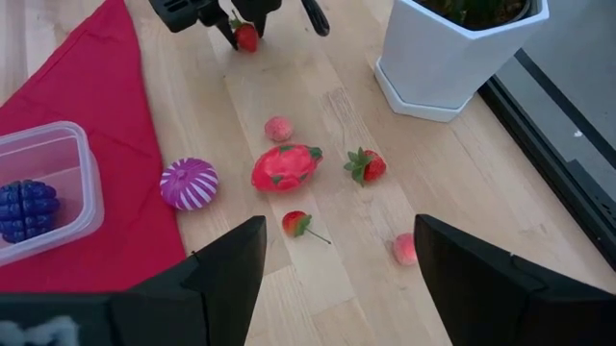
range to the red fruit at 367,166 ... 33 centimeters
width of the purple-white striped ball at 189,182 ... 5 centimeters
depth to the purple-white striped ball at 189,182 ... 30 centimeters
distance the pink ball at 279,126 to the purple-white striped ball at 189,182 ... 11 centimeters
